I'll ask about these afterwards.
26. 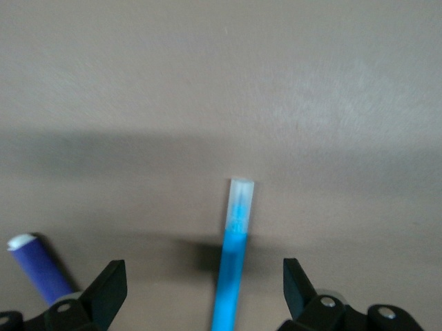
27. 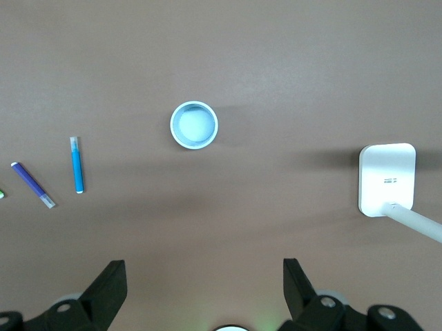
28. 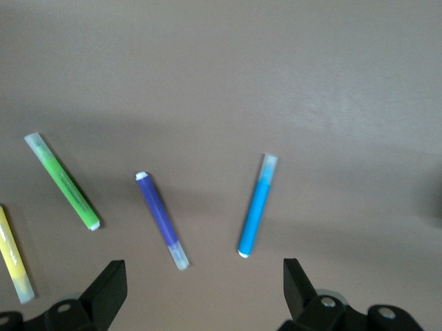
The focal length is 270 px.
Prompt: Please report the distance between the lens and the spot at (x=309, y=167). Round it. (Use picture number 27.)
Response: ~24 in

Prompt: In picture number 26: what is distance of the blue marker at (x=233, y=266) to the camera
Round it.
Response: ~7 in

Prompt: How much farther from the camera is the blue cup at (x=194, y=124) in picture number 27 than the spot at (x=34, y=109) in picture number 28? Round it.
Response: 11 in

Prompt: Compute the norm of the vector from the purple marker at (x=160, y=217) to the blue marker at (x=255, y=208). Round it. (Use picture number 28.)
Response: ~5 in

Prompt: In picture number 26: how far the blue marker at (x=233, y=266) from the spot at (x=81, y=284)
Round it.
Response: ~4 in

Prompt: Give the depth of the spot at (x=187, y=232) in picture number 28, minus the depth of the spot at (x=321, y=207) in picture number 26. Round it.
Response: 6 in

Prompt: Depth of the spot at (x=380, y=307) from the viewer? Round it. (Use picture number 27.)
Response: ~4 in

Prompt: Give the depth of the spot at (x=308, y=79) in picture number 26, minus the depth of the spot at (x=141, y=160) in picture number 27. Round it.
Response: -17 in

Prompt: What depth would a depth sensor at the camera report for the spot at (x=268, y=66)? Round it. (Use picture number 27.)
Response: ~23 in

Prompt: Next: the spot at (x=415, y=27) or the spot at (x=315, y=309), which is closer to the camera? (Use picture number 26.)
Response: the spot at (x=315, y=309)

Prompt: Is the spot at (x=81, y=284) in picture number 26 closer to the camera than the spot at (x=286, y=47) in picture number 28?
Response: yes

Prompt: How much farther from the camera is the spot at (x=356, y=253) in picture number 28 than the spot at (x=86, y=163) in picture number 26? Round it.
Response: 7 in

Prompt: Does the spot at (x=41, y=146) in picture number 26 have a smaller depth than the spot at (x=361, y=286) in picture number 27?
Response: yes

